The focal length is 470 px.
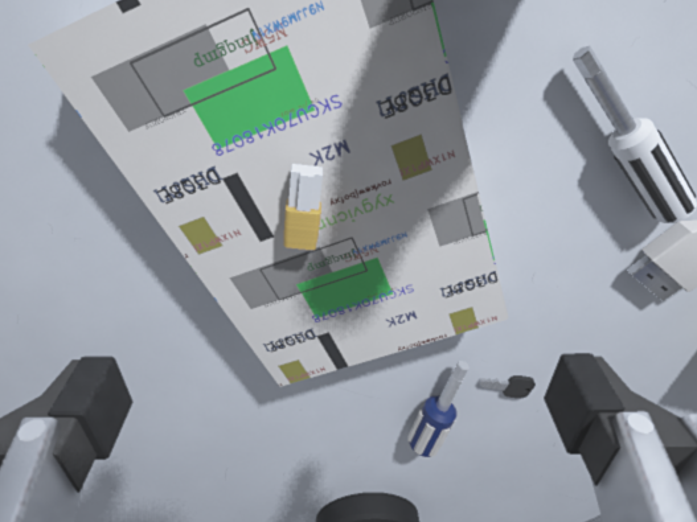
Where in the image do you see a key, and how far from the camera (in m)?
(511, 386), 0.301 m

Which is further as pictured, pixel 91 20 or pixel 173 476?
pixel 173 476

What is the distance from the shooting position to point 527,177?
21.8 cm

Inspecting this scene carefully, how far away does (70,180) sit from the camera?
0.687 ft

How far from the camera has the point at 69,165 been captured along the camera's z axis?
206mm

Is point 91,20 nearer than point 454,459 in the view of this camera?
Yes

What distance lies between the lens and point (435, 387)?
0.304 meters

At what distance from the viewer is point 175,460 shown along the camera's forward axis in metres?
0.339

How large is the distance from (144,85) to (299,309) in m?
0.113

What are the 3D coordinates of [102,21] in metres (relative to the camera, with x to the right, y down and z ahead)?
(-0.077, -0.075, 0.149)

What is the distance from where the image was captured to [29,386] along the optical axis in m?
0.286

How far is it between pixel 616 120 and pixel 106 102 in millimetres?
196

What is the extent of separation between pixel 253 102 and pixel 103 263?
0.128 metres

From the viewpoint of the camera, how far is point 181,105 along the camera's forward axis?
16.4 centimetres

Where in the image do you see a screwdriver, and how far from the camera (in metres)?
[639, 148], 0.193 metres

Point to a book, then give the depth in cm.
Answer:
(271,101), 16.5 cm

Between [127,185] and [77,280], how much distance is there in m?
0.067

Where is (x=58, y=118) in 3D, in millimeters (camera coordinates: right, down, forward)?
(-119, -59, 194)

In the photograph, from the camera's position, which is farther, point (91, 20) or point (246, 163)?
point (246, 163)

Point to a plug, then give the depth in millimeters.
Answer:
(303, 208), 177 millimeters

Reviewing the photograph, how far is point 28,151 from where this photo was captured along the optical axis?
20.1 cm
